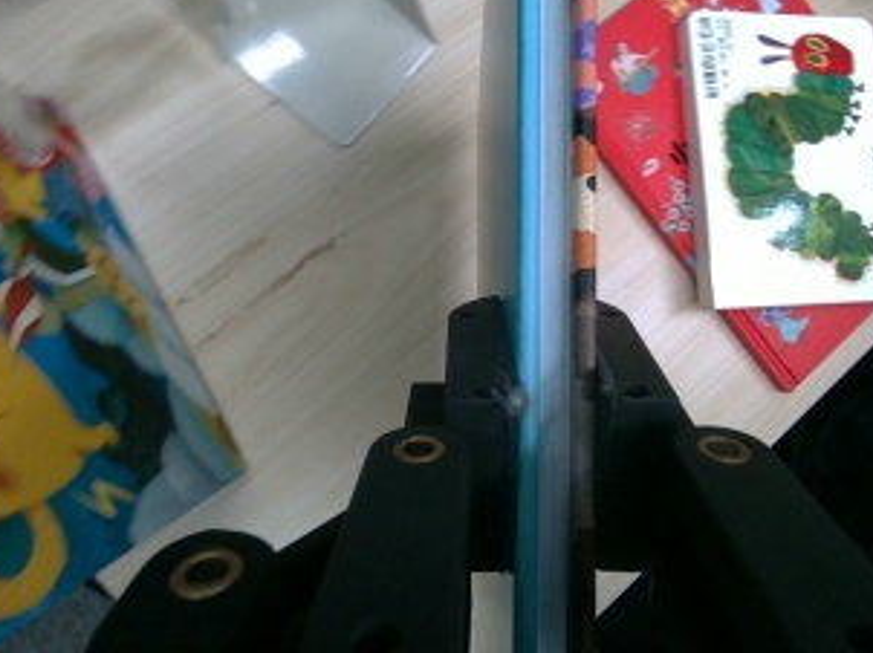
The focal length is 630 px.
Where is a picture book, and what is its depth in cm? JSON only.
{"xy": [781, 76], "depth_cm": 37.8}
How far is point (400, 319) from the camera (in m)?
0.353
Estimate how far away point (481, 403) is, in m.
0.079
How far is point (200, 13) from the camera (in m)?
0.340
